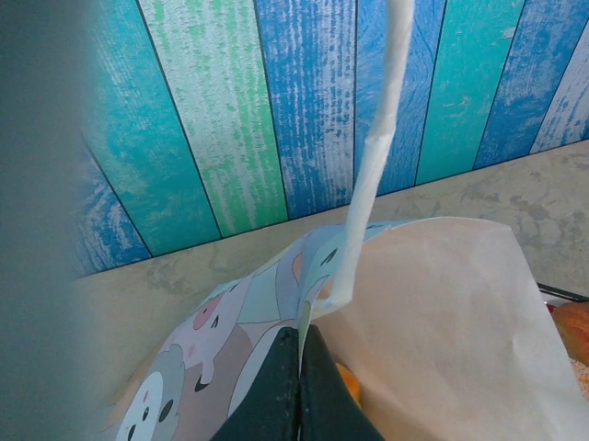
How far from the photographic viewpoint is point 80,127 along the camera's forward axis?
34.4cm

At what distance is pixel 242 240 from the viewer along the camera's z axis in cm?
46.4

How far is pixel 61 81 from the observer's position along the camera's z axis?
314 mm

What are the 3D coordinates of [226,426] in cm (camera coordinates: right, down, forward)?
(-1.0, 3.1, 5.4)

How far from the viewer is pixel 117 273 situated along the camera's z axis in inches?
17.50

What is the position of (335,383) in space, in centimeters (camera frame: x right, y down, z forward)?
(0.7, 2.9, 6.5)

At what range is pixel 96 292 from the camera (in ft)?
1.405

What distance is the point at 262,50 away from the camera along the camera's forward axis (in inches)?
13.44

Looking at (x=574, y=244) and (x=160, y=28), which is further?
(x=574, y=244)

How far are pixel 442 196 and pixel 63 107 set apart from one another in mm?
445

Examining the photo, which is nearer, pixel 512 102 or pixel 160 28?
pixel 160 28

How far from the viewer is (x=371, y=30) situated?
13.95 inches

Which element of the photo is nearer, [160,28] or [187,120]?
[160,28]

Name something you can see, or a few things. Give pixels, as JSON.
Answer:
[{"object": "handle", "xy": [373, 155]}, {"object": "bag", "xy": [442, 303]}]

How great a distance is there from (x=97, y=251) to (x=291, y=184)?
0.258 metres

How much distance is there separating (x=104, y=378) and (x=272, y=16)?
386mm

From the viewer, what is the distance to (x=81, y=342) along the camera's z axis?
386 mm

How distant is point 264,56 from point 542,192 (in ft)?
1.296
